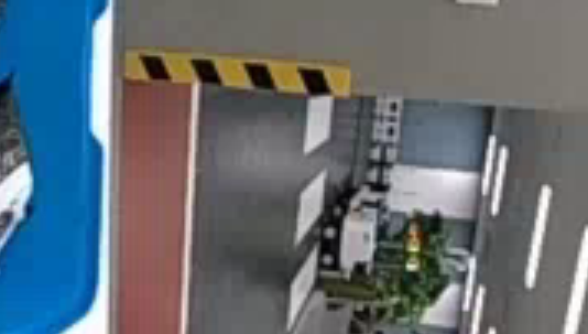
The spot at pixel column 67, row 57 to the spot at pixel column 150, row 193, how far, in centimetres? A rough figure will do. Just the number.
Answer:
256
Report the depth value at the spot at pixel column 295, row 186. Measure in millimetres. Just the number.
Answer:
6845
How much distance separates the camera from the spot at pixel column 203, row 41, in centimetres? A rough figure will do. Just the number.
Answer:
246
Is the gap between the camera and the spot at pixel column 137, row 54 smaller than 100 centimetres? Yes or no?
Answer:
no
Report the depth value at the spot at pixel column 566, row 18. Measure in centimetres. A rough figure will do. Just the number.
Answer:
227
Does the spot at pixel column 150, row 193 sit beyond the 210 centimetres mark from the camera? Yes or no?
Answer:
yes
